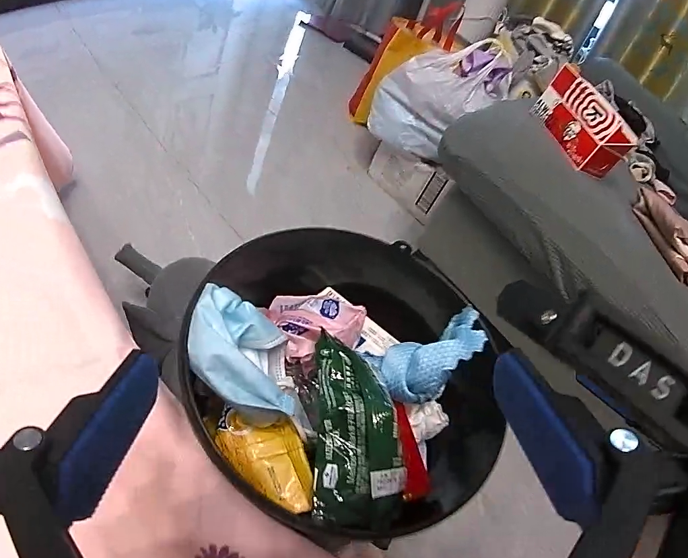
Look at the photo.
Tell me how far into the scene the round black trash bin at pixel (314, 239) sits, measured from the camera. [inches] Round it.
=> Roughly 12 in.
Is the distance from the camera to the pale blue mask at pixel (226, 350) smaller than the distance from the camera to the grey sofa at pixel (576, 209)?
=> Yes.
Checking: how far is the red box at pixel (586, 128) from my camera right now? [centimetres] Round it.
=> Roughly 62 cm.
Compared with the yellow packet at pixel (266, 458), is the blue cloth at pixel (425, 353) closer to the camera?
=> No.
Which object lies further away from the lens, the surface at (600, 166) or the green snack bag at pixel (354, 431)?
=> The surface at (600, 166).
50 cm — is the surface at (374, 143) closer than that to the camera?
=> No.
